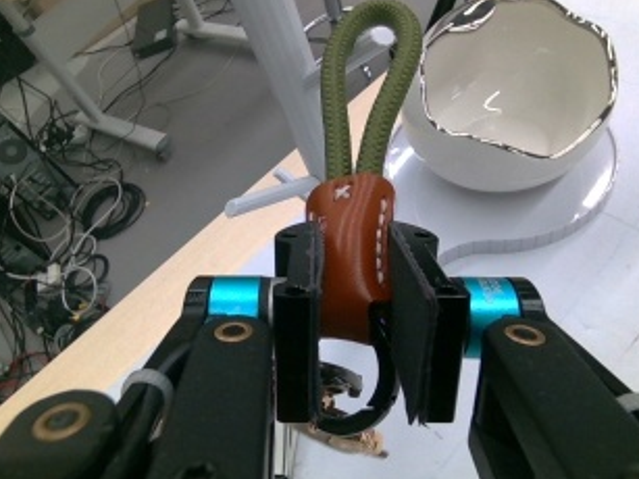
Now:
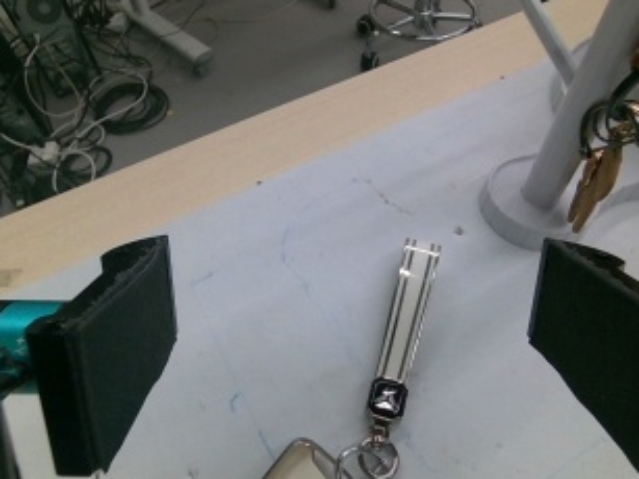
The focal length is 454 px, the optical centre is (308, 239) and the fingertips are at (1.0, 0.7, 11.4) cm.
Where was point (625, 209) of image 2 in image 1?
[450, 267]
